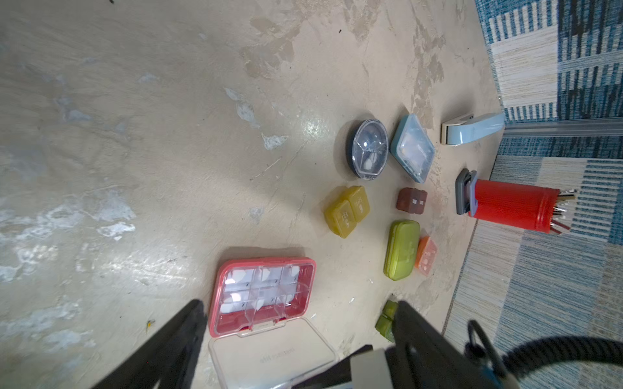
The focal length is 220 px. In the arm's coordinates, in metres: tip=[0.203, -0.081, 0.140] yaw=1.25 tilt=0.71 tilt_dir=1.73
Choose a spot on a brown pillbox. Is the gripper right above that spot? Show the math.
Brown pillbox: at (412, 197)
Where the gripper would land: (216, 231)
Offset right in the picture ≈ 0.305 m
Offset up in the picture ≈ -0.005 m, after correcting for the viewing angle (in raw pixels, the point is above the landing spot)
Picture right, in the arm's axes = (cos(yaw), sin(yaw)) = (cos(1.25), sin(1.25)) = (0.315, 0.949)
Picture up, in the arm's axes = (-sin(yaw), cos(yaw)) = (-0.949, 0.315)
Move = offset right × picture right + offset up × picture up = 0.305 × (0.315, 0.949) + (-0.005) × (-0.949, 0.315) = (0.101, 0.288) m
Target = tip + move = (0.203, -0.081) + (0.101, 0.288) = (0.304, 0.207) m
Distance to move = √(0.101² + 0.288²) = 0.305 m
Lined up (within 0.02 m)? 0.305 ≥ 0.02, so no
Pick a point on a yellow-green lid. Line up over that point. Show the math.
Yellow-green lid: at (405, 230)
Where the gripper would land: (216, 231)
Offset right in the picture ≈ 0.303 m
Offset up in the picture ≈ -0.058 m
Picture right, in the arm's axes = (cos(yaw), sin(yaw)) = (cos(1.25), sin(1.25)) = (0.315, 0.949)
Picture up, in the arm's axes = (-sin(yaw), cos(yaw)) = (-0.949, 0.315)
Move = offset right × picture right + offset up × picture up = 0.303 × (0.315, 0.949) + (-0.058) × (-0.949, 0.315) = (0.150, 0.269) m
Target = tip + move = (0.203, -0.081) + (0.150, 0.269) = (0.353, 0.188) m
Distance to move = √(0.150² + 0.269²) = 0.308 m
Lined up before moving (within 0.02 m)? 0.308 ≥ 0.02, so no
